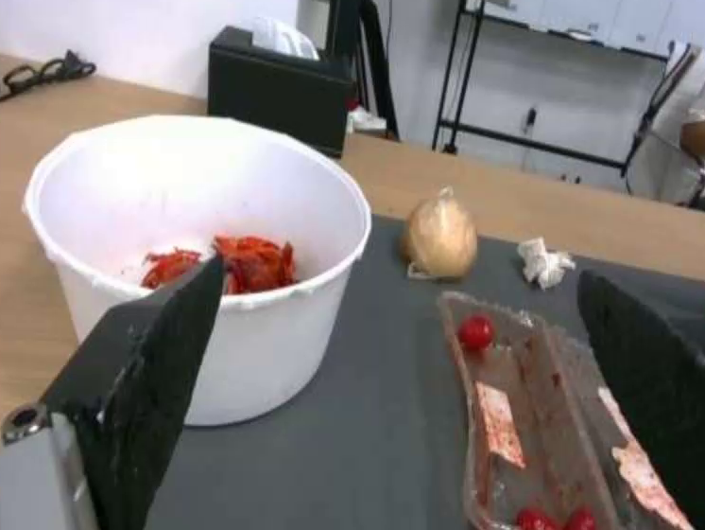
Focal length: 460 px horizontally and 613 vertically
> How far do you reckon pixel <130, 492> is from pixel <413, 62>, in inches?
124.1in
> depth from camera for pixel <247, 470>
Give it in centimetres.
28.2cm
